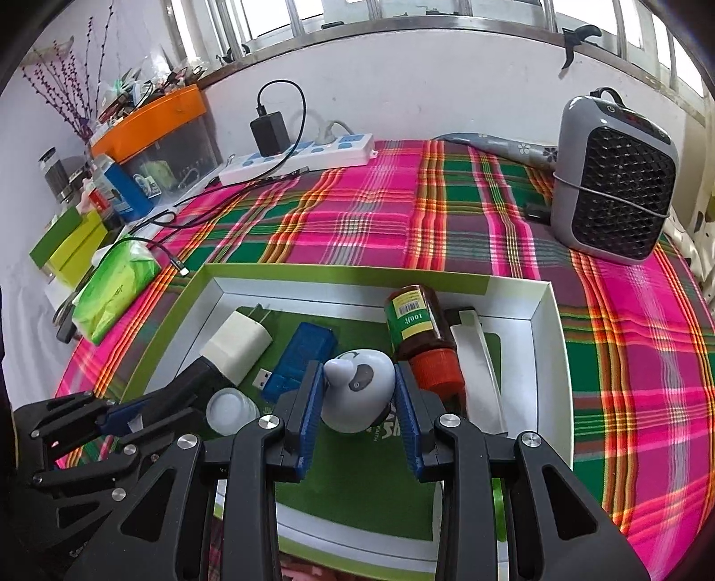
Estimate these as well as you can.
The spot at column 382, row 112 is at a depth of 379 mm.
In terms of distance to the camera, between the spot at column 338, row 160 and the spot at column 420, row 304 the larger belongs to the spot at column 338, row 160.
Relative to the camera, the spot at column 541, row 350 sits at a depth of 126 mm.
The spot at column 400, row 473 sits 111 mm from the camera.
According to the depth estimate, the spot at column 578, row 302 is 149 mm from the camera.
